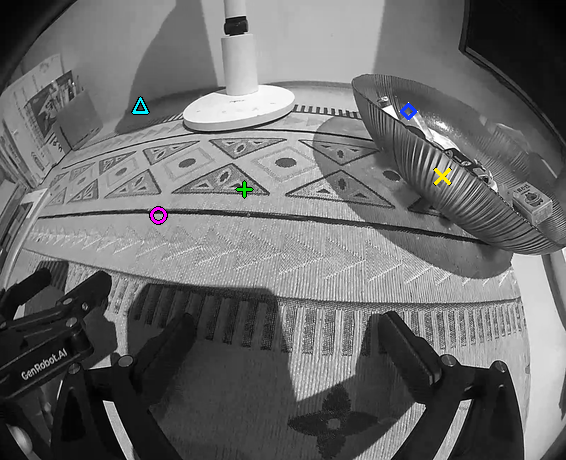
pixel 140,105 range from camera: 31.4 centimeters
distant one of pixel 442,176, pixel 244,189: pixel 244,189
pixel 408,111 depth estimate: 20.6 centimeters
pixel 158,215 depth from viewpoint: 15.4 centimeters
